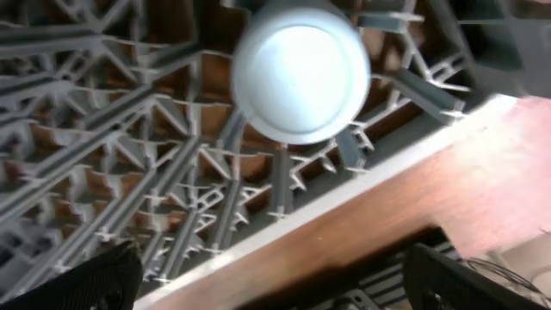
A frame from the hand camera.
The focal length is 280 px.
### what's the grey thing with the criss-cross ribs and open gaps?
It looks like a plastic lattice rack, maybe a dish rack or crate.

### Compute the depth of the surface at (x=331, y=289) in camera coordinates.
329 millimetres.

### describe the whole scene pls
A blurry close-up from above shows a grey plastic lattice rack with a light-coloured edge, set over a brown surface. Something with a pale round top is at the rack. Dark parts, likely the gripper's, show along the bottom, and the surface on the right is brightly lit and pinkish.

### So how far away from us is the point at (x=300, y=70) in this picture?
114 millimetres.

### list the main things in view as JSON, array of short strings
["grey plastic lattice rack", "pale round-topped object", "brown surface", "dark gripper parts", "thin wires"]

